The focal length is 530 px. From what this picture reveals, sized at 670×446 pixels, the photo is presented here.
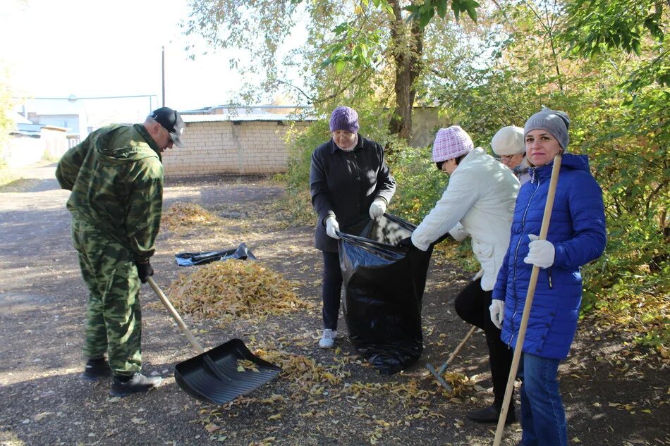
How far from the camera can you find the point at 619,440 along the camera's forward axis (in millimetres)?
2844

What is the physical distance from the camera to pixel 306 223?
10703 mm

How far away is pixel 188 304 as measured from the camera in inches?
201

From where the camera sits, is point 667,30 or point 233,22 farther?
point 233,22

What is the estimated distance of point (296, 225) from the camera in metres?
10.6

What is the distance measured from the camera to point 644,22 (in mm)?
3496

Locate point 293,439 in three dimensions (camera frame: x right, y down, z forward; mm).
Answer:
(-225, 1183, 2922)

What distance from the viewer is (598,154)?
3.96 meters

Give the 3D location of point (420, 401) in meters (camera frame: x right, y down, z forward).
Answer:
(0.53, 1.09, 3.28)

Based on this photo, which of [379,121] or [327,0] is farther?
[379,121]

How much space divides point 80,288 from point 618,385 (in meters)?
5.52

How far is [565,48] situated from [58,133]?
51.2 meters

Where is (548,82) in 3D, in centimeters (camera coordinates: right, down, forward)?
(213, -140, 535)

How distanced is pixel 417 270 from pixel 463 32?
9946mm

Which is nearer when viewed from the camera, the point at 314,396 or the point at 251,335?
the point at 314,396

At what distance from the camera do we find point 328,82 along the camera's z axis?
1080 centimetres

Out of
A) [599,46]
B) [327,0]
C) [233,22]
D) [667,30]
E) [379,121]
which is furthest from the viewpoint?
[233,22]

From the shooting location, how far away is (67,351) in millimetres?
4195

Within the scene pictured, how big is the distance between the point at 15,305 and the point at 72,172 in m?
2.76

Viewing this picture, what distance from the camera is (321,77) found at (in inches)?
432

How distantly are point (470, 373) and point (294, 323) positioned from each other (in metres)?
1.68

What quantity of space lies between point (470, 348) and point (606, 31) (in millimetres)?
2491

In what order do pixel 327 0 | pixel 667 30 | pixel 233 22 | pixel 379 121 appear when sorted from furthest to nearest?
1. pixel 233 22
2. pixel 379 121
3. pixel 327 0
4. pixel 667 30
